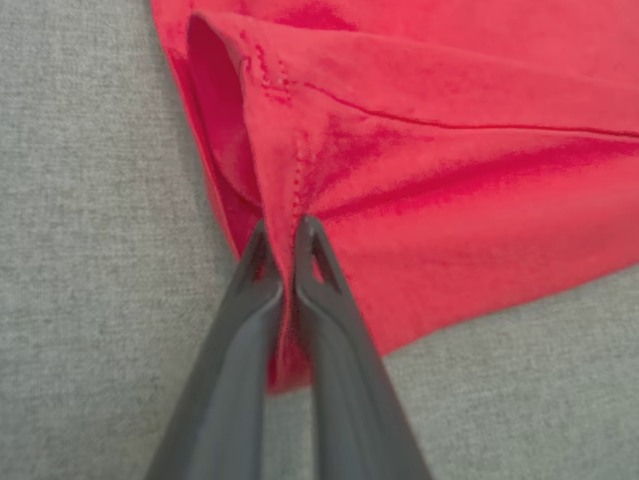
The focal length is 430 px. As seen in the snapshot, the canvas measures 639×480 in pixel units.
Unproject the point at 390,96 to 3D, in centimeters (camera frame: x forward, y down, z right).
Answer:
(13.9, -4.7, 2.3)

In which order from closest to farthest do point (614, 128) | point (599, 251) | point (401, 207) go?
point (401, 207) < point (599, 251) < point (614, 128)

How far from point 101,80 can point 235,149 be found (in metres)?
0.04

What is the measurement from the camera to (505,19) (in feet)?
0.61

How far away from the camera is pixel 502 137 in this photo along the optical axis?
152mm

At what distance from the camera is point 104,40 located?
11.8 cm

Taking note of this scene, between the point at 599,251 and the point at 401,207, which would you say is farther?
the point at 599,251

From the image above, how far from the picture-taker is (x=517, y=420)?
12.8 centimetres

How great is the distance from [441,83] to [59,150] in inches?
4.90

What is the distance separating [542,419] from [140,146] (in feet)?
0.45

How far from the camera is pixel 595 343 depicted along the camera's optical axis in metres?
0.15

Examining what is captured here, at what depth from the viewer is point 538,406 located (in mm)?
132

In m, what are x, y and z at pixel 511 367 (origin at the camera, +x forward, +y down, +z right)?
(0.132, 0.037, 0.055)

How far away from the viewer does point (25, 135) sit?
0.326 ft

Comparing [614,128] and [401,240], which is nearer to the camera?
[401,240]

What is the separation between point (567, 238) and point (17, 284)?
0.536ft

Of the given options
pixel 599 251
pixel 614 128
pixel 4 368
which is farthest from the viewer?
pixel 614 128

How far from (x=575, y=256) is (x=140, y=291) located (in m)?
0.14

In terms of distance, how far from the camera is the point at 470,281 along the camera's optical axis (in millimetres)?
136

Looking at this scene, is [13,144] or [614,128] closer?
[13,144]

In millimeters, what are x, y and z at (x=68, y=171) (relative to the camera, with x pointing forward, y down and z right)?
(100, -17, -63)

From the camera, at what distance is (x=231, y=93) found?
120 mm

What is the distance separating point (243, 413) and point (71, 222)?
0.07m
